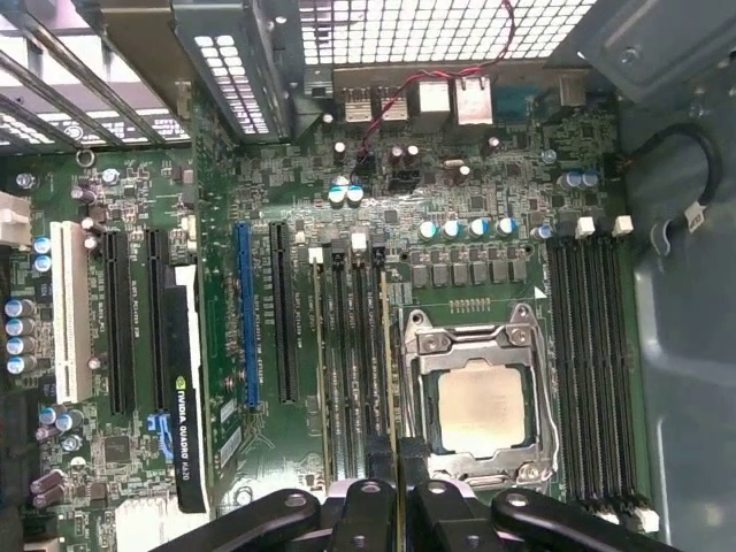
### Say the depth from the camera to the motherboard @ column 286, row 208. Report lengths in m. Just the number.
0.235

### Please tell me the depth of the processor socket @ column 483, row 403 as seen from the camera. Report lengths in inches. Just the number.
9.0

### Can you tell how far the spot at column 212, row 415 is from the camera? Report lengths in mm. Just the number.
162

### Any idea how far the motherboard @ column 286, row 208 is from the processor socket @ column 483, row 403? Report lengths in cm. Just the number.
14.1

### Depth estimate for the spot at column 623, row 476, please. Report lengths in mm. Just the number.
236

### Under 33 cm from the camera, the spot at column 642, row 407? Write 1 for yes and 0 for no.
1

